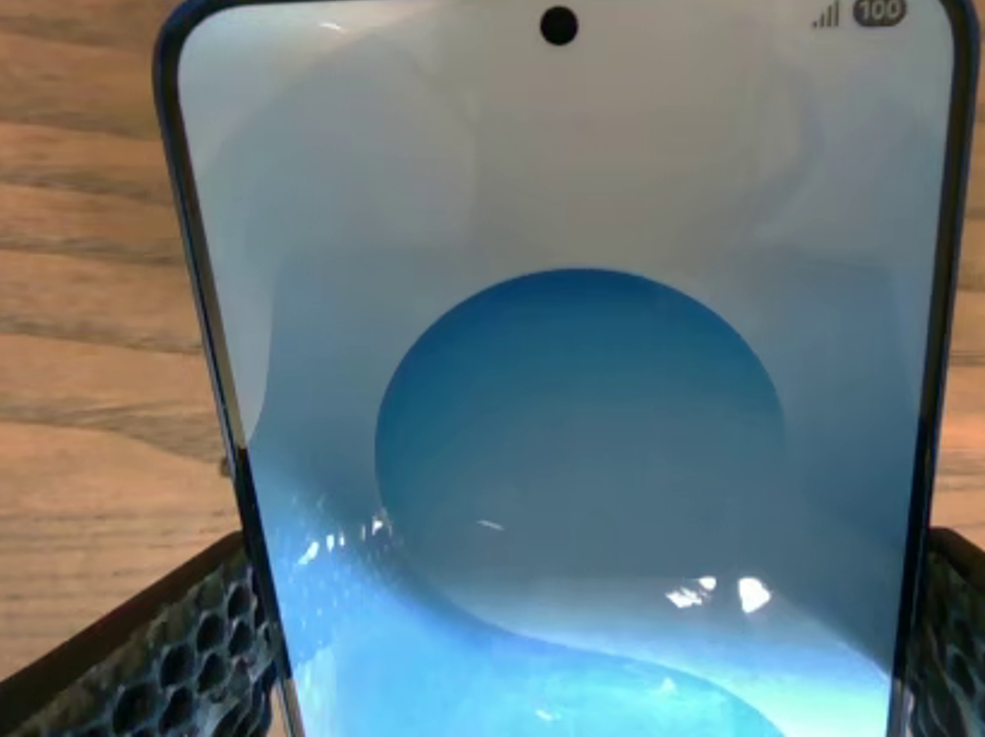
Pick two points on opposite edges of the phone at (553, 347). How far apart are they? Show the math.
Physical span ≈ 7.4 cm
Endpoints: (207, 354), (945, 341)
Apparent span = sqrt((945 - 207)^2 + (354 - 341)^2) = 738 px
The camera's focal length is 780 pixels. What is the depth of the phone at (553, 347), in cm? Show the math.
Depth = focal length * physical span / apparent span = 780 * 7.4 / 738 = 7.8 cm
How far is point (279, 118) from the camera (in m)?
0.071
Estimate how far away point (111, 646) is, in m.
0.067
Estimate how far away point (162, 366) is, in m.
0.123
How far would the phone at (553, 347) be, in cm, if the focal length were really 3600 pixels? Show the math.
Depth = focal length * physical span / apparent span = 3600 * 7.4 / 738 = 36.1 cm
